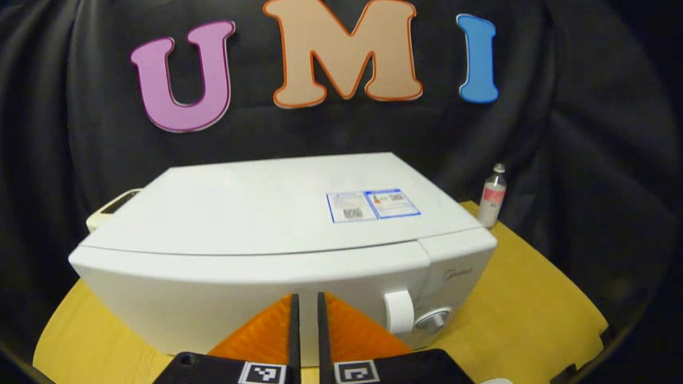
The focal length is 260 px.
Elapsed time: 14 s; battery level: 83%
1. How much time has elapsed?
14 s
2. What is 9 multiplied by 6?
9 multiplied by 6 is 54.
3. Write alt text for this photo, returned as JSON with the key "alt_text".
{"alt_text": "Gripper in front of a white microwave on a table, with colorful letters on a black backdrop"}
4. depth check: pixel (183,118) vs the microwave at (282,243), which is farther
pixel (183,118)
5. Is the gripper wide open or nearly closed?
Nearly closed
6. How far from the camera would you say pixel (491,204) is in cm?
54.1
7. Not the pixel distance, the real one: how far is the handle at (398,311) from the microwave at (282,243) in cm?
10.6
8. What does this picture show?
A gripper with orange fingers faces a white microwave on a yellowish wooden table, with large colorful letters on a black curtain behind it.
